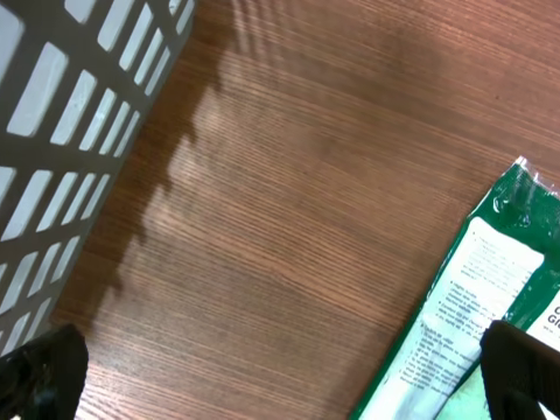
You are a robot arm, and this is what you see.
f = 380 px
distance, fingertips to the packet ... 22.6 cm
